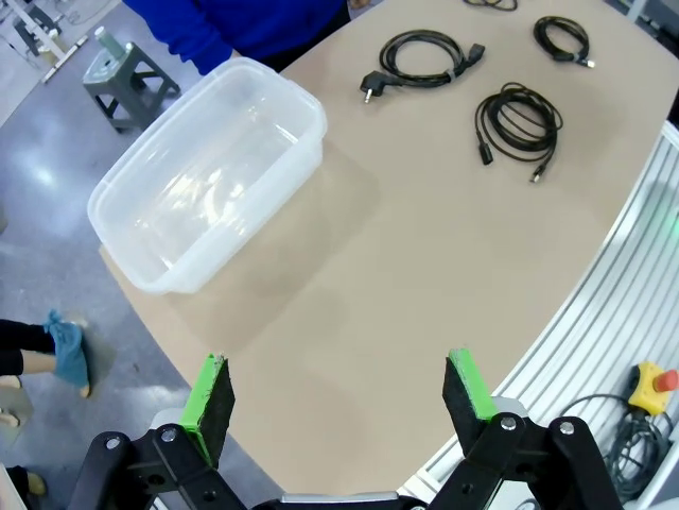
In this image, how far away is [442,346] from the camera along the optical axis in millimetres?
478

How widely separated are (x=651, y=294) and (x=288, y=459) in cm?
72.8

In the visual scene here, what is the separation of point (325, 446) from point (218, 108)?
523mm

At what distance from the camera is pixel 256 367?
500 millimetres

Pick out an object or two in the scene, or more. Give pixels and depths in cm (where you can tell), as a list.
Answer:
- grey floor [42, 175]: 184.3 cm
- clear container [207, 175]

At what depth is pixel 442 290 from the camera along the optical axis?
0.50 m

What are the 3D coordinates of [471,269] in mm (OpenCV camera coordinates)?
(180, 10, 501)

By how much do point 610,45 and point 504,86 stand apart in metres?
0.38

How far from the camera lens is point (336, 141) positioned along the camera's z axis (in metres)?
0.58

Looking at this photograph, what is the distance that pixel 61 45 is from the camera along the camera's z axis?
2.10 metres

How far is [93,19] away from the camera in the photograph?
7.439ft

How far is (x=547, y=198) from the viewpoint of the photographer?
0.52m

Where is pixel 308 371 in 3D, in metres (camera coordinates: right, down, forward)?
(-0.040, 0.144, 0.491)

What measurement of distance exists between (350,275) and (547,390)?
402 millimetres

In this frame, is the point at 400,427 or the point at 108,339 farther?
the point at 108,339

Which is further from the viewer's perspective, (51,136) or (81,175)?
(51,136)

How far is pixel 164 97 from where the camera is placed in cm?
183.8

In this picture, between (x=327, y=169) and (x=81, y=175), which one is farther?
(x=81, y=175)
